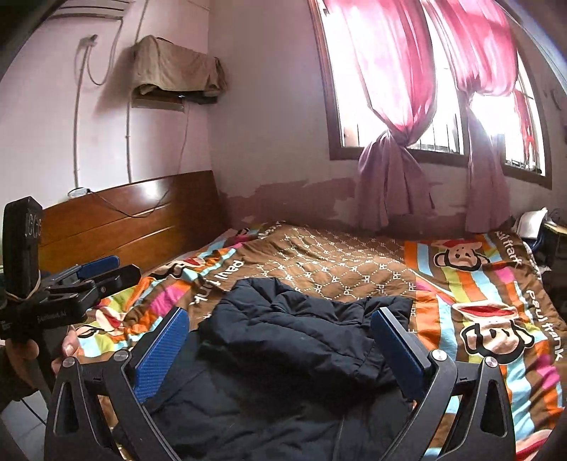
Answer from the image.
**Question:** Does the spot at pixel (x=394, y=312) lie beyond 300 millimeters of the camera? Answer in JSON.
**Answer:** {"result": true}

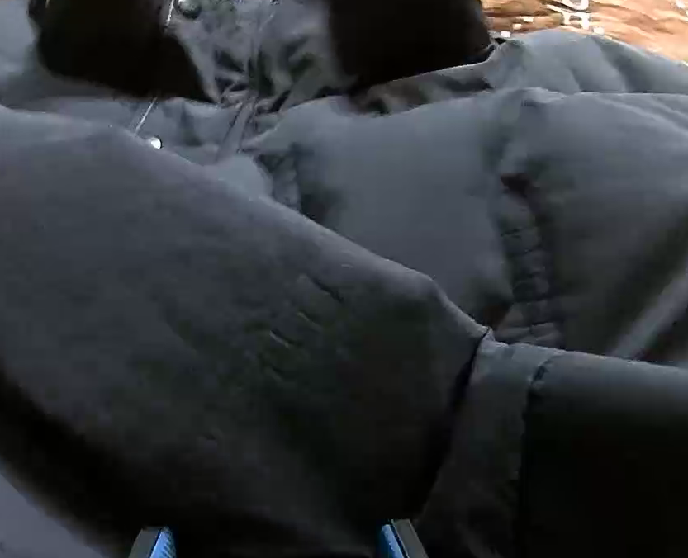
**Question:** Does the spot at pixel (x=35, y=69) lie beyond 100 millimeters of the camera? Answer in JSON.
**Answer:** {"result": true}

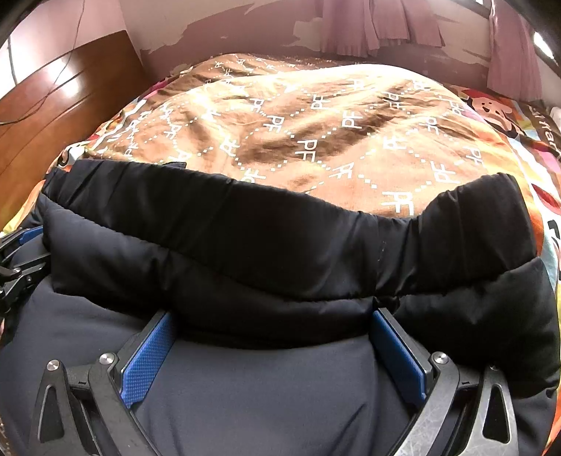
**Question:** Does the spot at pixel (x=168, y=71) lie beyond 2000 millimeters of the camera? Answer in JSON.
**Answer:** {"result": false}

